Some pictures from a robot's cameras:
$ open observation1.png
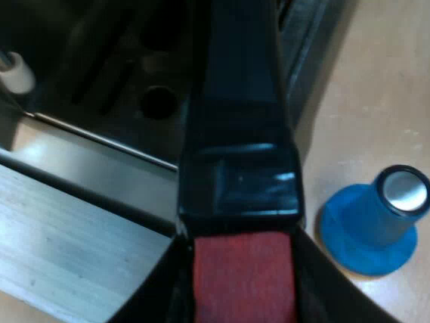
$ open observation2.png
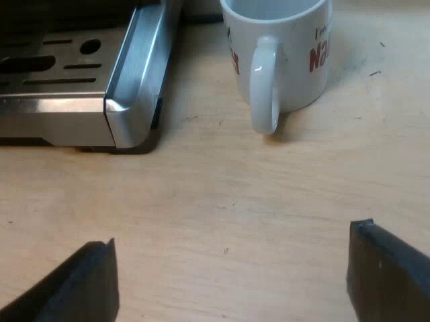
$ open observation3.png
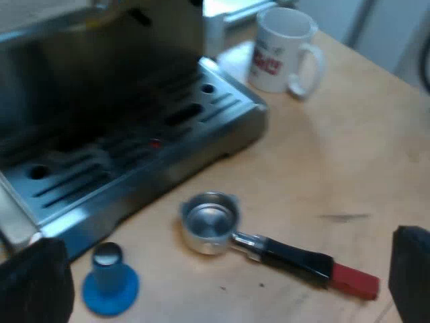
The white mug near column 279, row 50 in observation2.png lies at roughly 11 inches from the camera.
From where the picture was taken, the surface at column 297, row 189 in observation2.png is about 12 inches away.
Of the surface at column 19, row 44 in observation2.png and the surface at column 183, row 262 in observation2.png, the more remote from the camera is the surface at column 19, row 44 in observation2.png.
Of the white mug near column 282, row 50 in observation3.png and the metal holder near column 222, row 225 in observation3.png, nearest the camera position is the metal holder.
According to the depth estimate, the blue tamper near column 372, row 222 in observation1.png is 8 inches from the camera.
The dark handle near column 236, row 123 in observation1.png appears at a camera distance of 4 inches.
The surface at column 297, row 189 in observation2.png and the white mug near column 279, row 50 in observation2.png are 4 inches apart.
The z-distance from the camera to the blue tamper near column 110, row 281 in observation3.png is 13 inches.
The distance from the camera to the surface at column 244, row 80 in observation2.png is 13 inches.
